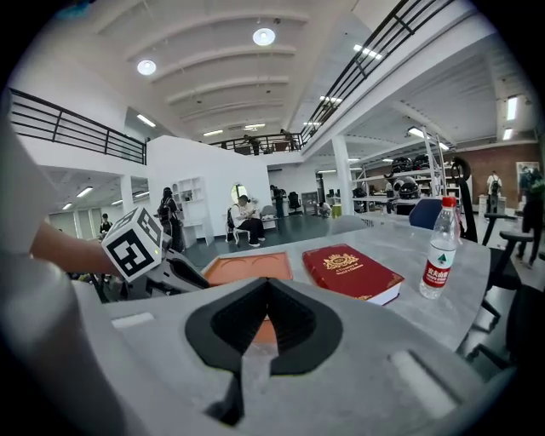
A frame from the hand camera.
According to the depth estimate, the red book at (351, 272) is 28.8 centimeters from the camera.
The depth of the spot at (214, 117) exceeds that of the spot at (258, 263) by 454.6 centimeters.
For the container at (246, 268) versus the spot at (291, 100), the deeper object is the spot at (291, 100).
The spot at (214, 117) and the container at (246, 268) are 707.9 centimeters apart.
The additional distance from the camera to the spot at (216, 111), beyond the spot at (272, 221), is 99.7 centimeters.
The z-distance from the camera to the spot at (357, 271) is 28.3 centimeters.
